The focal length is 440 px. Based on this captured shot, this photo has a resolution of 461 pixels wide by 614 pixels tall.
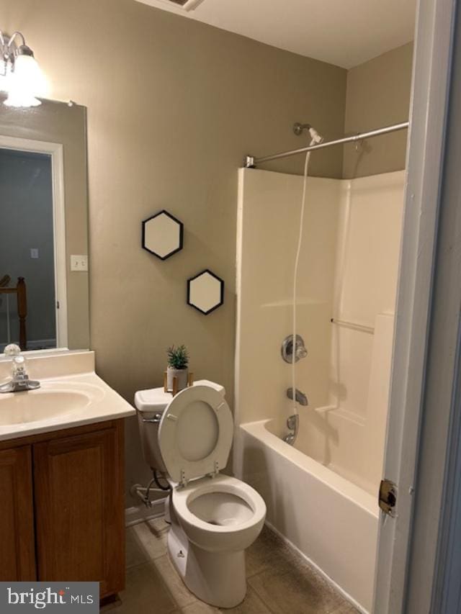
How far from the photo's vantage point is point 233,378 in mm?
2523

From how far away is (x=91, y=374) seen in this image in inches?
81.0

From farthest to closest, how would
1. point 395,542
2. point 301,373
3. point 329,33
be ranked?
point 301,373 → point 329,33 → point 395,542

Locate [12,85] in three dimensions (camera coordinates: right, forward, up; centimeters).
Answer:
(-88, 177, 89)

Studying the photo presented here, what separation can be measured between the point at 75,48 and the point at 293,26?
107 centimetres

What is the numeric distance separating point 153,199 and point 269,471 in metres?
1.50

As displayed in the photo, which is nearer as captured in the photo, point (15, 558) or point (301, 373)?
point (15, 558)

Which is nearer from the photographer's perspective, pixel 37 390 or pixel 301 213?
pixel 37 390

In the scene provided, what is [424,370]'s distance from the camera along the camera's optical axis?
683 mm

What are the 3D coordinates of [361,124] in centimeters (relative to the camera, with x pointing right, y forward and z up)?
(79, 266, 111)

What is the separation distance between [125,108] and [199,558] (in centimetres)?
202

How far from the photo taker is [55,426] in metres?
1.50

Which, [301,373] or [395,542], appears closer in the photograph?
[395,542]

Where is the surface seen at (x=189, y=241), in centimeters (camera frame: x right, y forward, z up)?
(-21, 231, 34)

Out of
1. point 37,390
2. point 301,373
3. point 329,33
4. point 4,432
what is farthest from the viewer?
point 301,373

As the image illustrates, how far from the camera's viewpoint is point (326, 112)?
8.75ft

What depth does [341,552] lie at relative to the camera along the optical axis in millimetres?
1874

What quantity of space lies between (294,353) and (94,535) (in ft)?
4.70

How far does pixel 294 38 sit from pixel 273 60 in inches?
6.1

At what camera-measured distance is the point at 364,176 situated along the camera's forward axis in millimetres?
2625

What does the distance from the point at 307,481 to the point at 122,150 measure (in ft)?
5.76

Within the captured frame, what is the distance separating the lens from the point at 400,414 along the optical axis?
0.74 meters

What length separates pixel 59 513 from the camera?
5.17 feet
